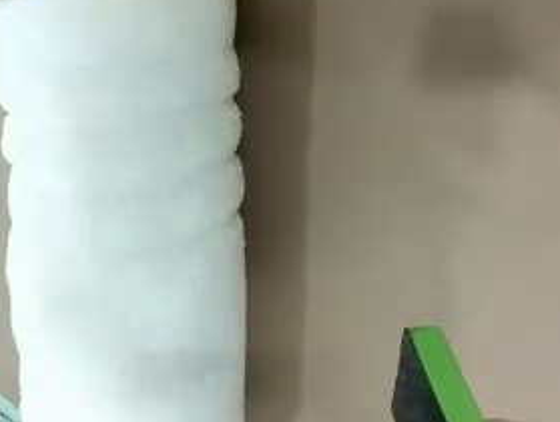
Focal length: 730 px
1. What depth would a depth sensor at the camera report for the white towel @ (125,290)?
0.219m.
2. i need the depth for the spot at pixel (225,189)
0.238m.
3. what is distance of the spot at pixel (450,93) to the camera
0.216m.
